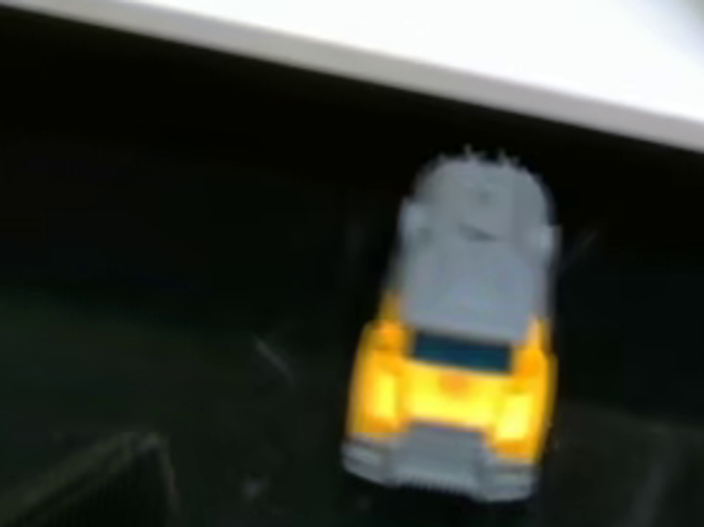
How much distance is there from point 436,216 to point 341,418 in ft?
0.26

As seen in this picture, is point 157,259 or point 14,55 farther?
point 14,55

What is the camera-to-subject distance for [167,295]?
335 mm

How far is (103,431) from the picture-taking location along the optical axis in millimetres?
288

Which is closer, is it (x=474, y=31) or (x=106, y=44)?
(x=474, y=31)

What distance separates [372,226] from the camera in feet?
1.22

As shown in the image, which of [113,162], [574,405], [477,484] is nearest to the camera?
[477,484]

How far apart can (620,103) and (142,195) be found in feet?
0.68

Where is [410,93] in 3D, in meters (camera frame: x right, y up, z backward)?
(0.033, 0.093, -0.454)

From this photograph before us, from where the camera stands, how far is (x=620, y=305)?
1.131ft

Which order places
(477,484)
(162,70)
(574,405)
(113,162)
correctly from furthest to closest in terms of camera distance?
(162,70) → (113,162) → (574,405) → (477,484)

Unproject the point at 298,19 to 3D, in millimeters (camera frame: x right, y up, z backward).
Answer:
(-18, 89, -310)

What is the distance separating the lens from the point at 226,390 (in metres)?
0.30

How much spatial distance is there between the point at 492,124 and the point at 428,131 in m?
0.04

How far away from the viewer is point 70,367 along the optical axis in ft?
1.01

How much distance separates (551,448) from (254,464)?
10.0cm

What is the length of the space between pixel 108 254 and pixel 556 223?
0.633 feet

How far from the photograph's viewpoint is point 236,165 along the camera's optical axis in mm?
400

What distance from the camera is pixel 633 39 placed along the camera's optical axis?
322mm

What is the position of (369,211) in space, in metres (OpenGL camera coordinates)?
(0.010, 0.024, -0.381)

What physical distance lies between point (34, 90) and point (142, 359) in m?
0.18

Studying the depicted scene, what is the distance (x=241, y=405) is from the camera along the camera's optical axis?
0.974 ft

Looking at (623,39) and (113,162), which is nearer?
(623,39)
